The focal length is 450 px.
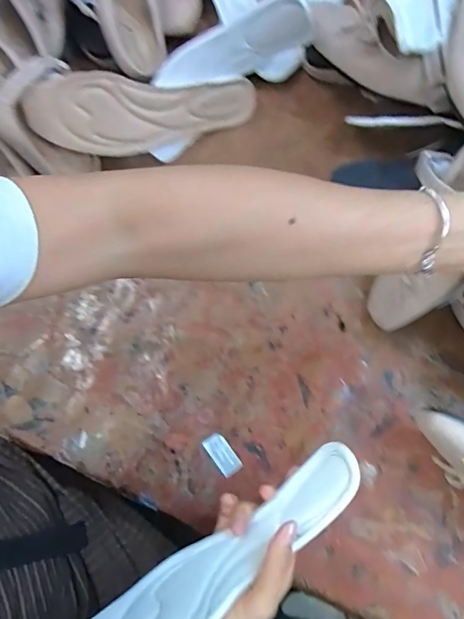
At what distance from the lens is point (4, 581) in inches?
16.57

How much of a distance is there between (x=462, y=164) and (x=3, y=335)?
503 mm

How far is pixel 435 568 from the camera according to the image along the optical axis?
389mm

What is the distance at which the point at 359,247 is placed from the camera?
0.273 metres

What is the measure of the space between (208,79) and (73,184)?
0.326m

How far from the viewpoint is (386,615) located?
38.7cm

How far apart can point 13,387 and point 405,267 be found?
16.25 inches

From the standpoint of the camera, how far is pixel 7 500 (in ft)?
1.555

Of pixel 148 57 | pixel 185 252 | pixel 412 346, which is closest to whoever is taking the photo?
pixel 185 252

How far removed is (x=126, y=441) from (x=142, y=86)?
36.6 cm

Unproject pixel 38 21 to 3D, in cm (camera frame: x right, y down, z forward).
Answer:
(-20.5, -32.0, 55.8)

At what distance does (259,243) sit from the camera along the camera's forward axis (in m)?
0.269

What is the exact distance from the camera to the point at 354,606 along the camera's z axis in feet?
1.290

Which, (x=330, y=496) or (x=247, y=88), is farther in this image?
(x=247, y=88)

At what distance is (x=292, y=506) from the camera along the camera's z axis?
13.70 inches

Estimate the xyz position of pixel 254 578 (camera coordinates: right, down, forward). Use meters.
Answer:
(0.019, 0.193, 0.313)

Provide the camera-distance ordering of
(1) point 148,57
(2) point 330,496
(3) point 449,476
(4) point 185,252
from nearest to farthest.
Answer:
(4) point 185,252 → (2) point 330,496 → (3) point 449,476 → (1) point 148,57

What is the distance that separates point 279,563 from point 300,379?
7.46 inches

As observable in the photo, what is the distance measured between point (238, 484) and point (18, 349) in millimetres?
272

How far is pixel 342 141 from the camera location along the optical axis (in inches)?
21.36

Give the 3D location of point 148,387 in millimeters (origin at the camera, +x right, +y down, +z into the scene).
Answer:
(-79, 83, 484)

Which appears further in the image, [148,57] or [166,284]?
[148,57]
